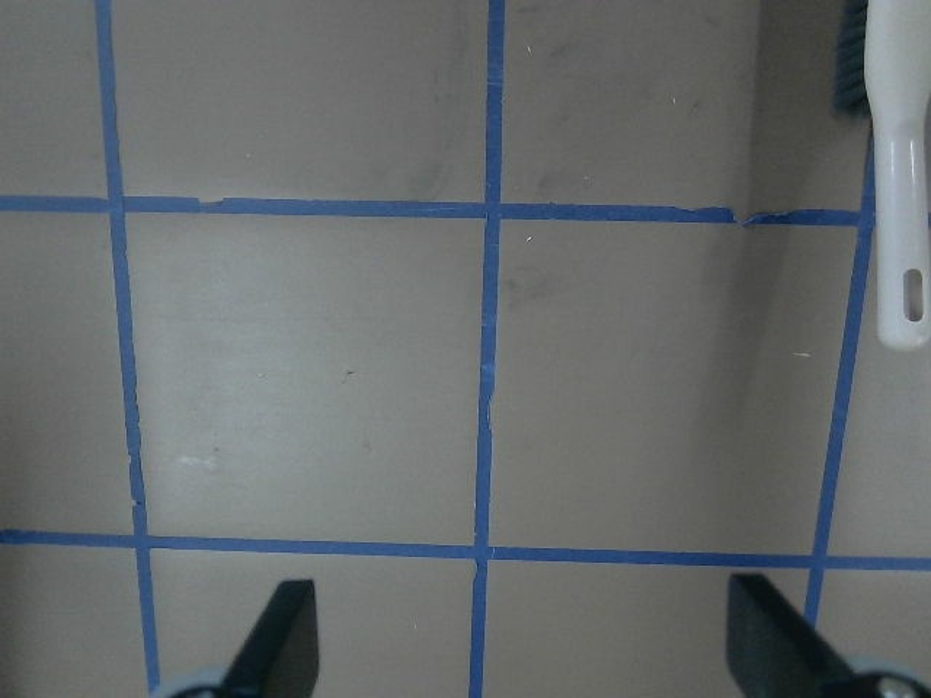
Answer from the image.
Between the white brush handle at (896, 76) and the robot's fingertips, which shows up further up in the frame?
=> The white brush handle at (896, 76).
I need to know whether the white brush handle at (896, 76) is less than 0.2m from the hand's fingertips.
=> No.
